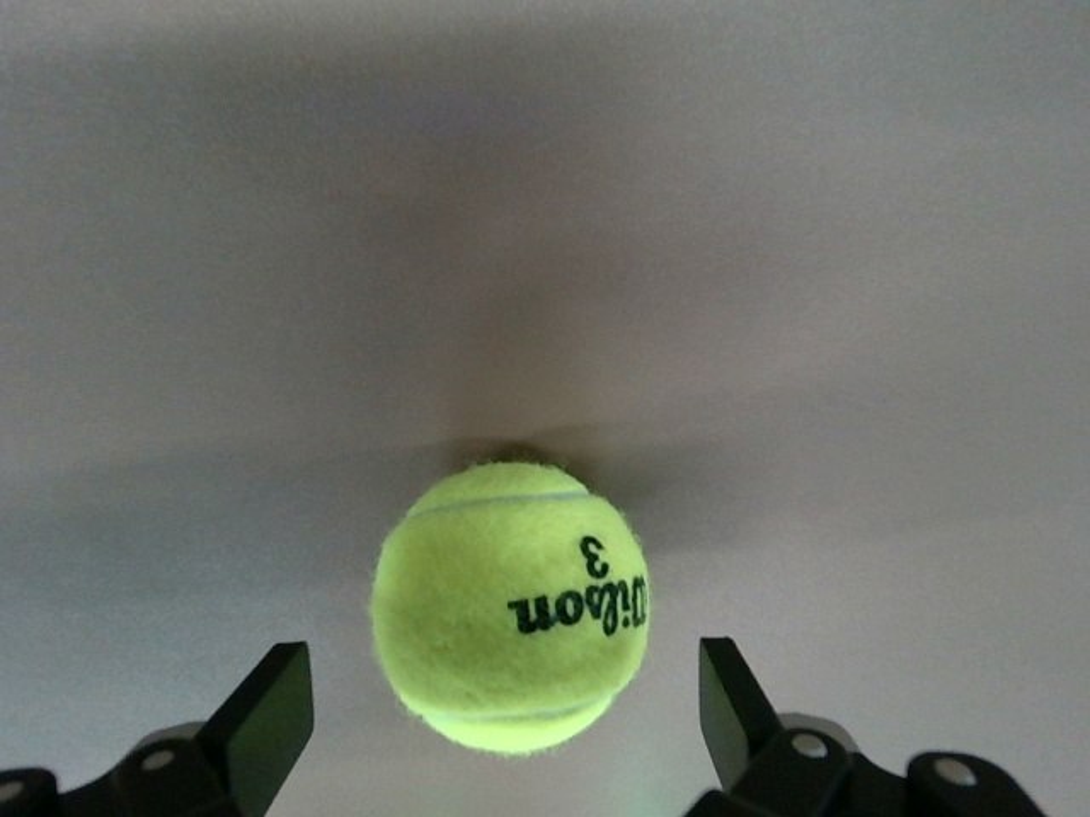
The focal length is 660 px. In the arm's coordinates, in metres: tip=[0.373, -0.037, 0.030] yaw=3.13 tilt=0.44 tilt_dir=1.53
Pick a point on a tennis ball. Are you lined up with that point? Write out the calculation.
Tennis ball: at (513, 594)
Where the gripper would land: (506, 651)
Offset right in the image ≈ 0.005 m
Offset up in the image ≈ 0.039 m
Image right, in the arm's axes = (cos(yaw), sin(yaw)) = (cos(3.13), sin(3.13)) = (-1.000, 0.012)
Image up, in the arm's axes = (-sin(yaw), cos(yaw)) = (-0.012, -1.000)
Move = offset right × image right + offset up × image up = 0.005 × (-1.000, 0.012) + 0.039 × (-0.012, -1.000) = (-0.005, -0.039) m
Target = tip + move = (0.373, -0.037) + (-0.005, -0.039) = (0.368, -0.076) m
Length of the move = √((-0.005)² + (-0.039)²) = 0.039 m
Lined up (within 0.02 m)? 0.039 ≥ 0.02, so no
